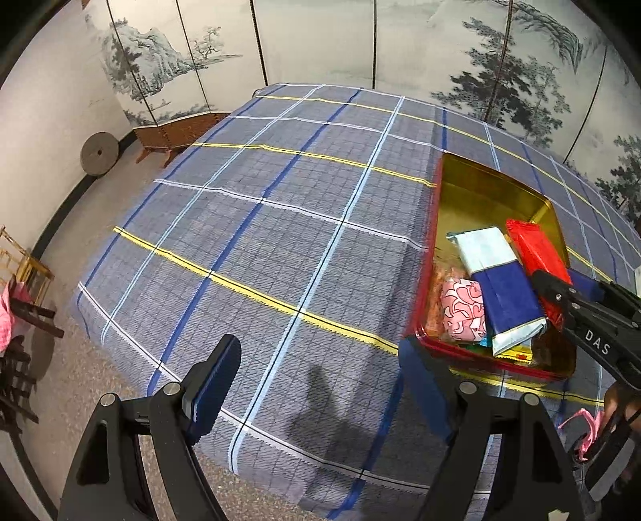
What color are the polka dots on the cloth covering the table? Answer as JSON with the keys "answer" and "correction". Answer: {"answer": null, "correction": "The cloth has no polka dots; it has a checked pattern with yellow, white and blue lines."}
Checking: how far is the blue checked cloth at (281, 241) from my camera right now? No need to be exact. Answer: approximately 10 inches
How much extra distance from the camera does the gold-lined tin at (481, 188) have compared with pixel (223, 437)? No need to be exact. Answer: approximately 4 inches
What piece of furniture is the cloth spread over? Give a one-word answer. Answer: Table
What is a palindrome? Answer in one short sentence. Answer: A palindrome is a word or phrase that reads the same forwards and backwards, such as "level".
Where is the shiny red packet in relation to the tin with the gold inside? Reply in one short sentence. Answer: The shiny red packet is in the tin, sticking out over its edge.
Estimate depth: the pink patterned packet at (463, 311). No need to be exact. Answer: approximately 6 inches
